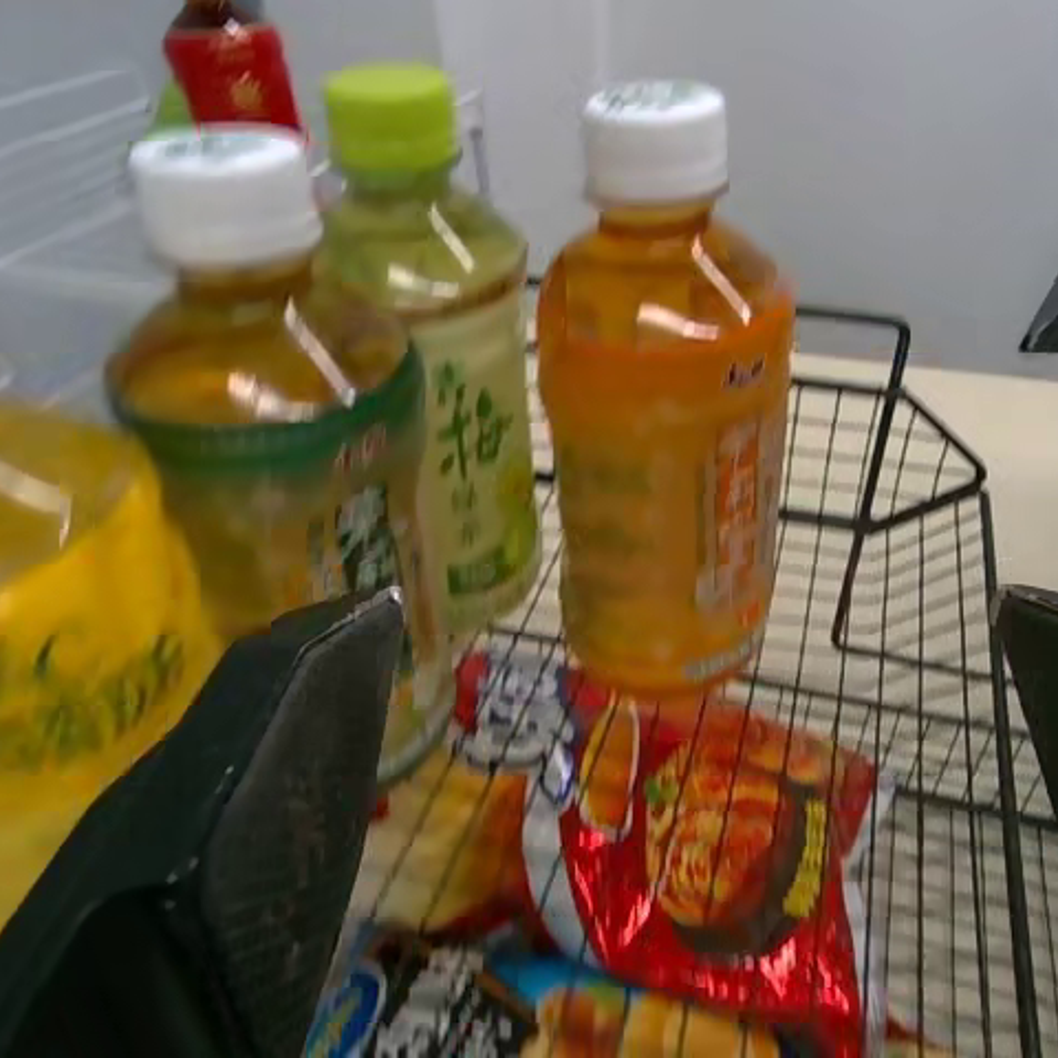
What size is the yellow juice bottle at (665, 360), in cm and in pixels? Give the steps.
Real size ≈ 15.0 cm
Opposite edges: (665, 82), (665, 691)
Apparent size = 691 − 82 = 609 px
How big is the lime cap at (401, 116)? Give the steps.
Real size ≈ 2.9 cm
Opposite edges: (328, 121), (456, 113)
Apparent size = √((456 − 328)² + (121 − 113)²) = 128 px
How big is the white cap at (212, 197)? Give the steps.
Real size ≈ 2.9 cm
Opposite edges: (142, 213), (310, 176)
Apparent size = √((310 − 142)² + (213 − 176)²) = 172 px
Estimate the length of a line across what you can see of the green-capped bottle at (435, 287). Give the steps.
Real size ≈ 14.9 cm
Opposite edges: (360, 67), (535, 574)
Apparent size = √((535 − 360)² + (574 − 67)²) = 536 px
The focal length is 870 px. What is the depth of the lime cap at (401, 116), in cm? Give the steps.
Distance from the camera = focal length × real size ÷ apparent size = 870 × 2.9 ÷ 128 = 19.7 cm
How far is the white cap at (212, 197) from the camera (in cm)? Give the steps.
Distance from the camera = focal length × real size ÷ apparent size = 870 × 2.9 ÷ 172 = 14.7 cm
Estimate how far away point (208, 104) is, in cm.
45.6
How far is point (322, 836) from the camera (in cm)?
7.4
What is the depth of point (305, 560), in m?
0.177
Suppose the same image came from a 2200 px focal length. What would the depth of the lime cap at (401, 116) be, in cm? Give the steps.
Distance from the camera = focal length × real size ÷ apparent size = 2200 × 2.9 ÷ 128 = 49.8 cm
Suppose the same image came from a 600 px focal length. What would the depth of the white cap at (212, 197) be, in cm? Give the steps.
Distance from the camera = focal length × real size ÷ apparent size = 600 × 2.9 ÷ 172 = 10.1 cm
